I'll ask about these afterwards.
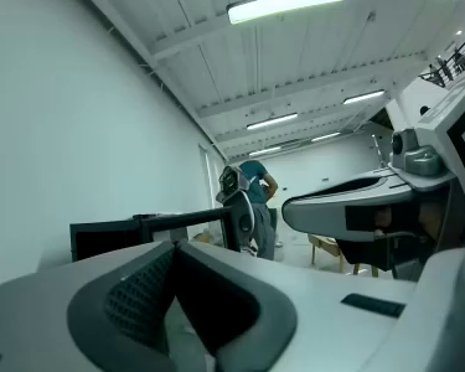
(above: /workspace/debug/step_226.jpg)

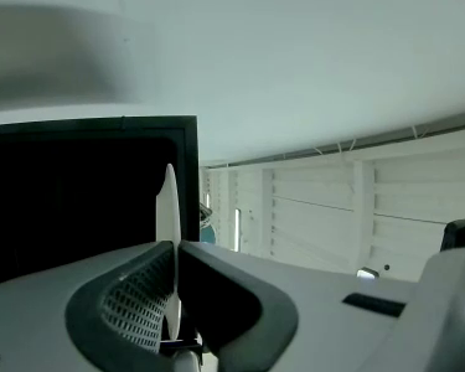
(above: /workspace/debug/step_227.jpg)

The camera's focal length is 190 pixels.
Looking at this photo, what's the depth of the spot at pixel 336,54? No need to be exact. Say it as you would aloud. Thirty-seven centimetres
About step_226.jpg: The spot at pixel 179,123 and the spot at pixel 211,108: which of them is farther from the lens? The spot at pixel 211,108
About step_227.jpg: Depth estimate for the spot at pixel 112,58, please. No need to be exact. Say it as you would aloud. Twenty-seven centimetres
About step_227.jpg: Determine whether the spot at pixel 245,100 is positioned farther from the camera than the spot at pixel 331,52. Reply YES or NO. YES
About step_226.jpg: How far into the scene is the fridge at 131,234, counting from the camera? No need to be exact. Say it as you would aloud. Fifty-seven centimetres
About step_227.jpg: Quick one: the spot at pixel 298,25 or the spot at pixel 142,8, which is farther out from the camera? The spot at pixel 298,25
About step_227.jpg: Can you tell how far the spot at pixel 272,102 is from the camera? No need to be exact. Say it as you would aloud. Seventy-one centimetres
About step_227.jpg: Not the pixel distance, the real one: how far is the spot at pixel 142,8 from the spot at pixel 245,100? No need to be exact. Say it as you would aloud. Fifty-three centimetres
